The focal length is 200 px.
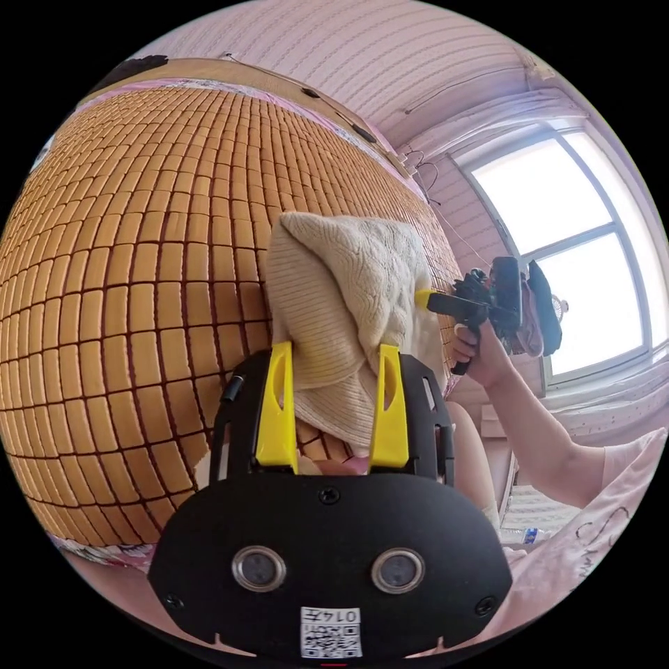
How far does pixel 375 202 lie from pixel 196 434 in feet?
1.729

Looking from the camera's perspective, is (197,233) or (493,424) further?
(493,424)

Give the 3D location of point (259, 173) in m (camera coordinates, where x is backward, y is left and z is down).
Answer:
(-0.191, 0.105, -0.224)

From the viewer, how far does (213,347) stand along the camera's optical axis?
4.88 inches

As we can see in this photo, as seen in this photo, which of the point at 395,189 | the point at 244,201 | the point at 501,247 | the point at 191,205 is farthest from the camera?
the point at 501,247

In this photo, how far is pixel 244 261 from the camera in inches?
6.08

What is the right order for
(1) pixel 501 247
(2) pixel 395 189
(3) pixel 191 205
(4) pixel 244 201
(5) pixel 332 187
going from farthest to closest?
(1) pixel 501 247 → (2) pixel 395 189 → (5) pixel 332 187 → (4) pixel 244 201 → (3) pixel 191 205

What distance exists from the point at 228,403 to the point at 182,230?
0.155 metres

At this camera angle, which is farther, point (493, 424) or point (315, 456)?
point (493, 424)

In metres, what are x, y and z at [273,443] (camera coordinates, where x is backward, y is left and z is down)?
(-0.065, 0.024, 0.037)

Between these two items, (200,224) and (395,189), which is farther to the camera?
(395,189)

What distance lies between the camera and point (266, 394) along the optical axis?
8.2cm

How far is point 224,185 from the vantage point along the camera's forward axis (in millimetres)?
155

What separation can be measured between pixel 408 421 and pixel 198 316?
14.8 centimetres

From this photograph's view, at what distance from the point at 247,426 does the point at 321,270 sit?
10.0 centimetres

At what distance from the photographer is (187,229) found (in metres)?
0.123

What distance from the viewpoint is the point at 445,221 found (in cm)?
127.1

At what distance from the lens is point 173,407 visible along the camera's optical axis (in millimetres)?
96

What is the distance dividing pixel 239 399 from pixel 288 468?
0.125 feet

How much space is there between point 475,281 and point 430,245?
20.3 cm

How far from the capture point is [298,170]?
243mm

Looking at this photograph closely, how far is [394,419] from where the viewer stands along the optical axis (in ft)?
0.245

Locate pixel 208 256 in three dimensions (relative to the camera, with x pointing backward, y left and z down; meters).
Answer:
(-0.133, 0.108, -0.071)
